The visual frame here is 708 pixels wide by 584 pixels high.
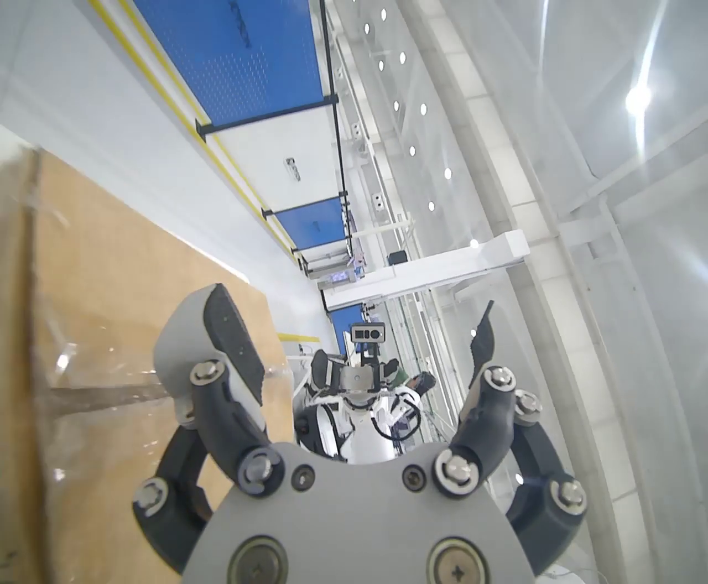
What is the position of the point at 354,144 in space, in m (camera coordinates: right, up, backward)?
(-0.128, 3.556, -6.277)

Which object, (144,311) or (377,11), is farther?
(377,11)

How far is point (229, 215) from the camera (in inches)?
95.11

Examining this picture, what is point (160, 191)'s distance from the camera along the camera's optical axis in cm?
146.7

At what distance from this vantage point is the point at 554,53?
349.5 cm

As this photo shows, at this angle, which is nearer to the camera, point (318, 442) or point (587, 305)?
point (318, 442)

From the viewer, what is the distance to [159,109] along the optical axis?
61.98 inches

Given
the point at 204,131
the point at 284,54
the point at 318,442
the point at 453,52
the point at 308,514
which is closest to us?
the point at 308,514

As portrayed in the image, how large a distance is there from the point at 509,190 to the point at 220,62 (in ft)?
15.642

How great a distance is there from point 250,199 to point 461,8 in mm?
5713

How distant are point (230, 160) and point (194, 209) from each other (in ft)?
3.232

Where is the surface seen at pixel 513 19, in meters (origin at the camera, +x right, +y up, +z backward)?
(2.480, 4.425, -3.835)

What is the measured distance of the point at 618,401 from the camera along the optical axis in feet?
13.568

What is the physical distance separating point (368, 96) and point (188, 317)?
797.1cm

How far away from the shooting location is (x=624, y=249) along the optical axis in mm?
3594

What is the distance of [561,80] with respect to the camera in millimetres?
3580

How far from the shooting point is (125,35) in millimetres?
1275

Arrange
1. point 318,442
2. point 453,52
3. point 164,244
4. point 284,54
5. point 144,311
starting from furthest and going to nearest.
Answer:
1. point 453,52
2. point 318,442
3. point 284,54
4. point 164,244
5. point 144,311

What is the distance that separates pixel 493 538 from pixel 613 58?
16.894ft

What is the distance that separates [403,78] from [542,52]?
3.253m

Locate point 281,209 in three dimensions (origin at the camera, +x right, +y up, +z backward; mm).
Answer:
(-1037, 1106, -3485)

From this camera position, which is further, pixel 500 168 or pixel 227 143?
pixel 500 168

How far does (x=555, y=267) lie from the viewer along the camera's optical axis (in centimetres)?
464.0
